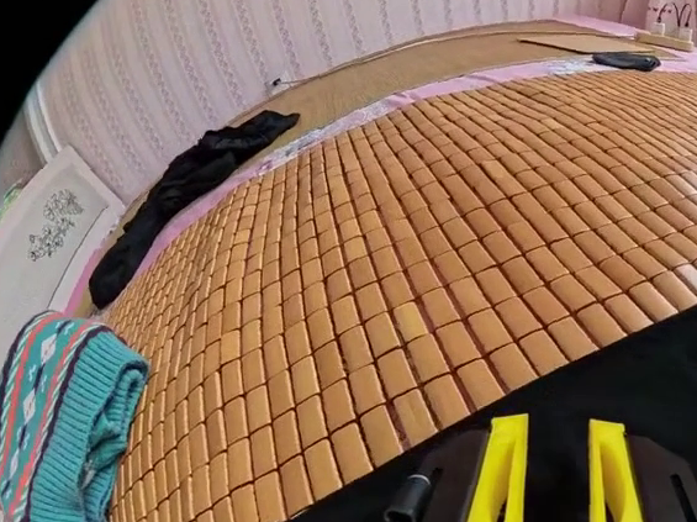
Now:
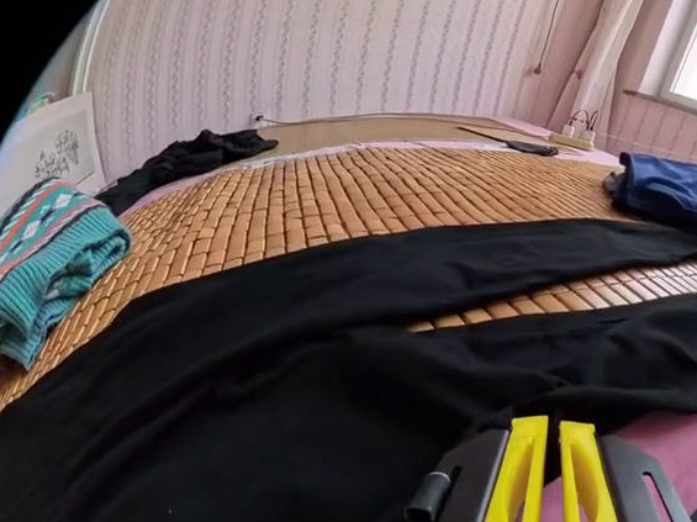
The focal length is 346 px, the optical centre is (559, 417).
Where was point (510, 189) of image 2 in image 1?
[639, 160]
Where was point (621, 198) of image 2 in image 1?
out of view
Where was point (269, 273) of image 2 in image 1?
out of view
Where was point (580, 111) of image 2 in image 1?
[665, 5]
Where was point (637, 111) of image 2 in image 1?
out of view
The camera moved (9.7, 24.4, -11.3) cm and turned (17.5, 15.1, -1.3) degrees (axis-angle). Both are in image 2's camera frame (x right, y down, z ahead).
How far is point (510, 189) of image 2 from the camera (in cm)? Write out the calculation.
In image 1: (639, 160)
Lens distortion: too large to triangulate
Depth by eye ≈ 60.4 cm
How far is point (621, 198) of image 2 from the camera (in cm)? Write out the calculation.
In image 1: out of view, so can't triangulate
Depth by eye ≈ 66.5 cm
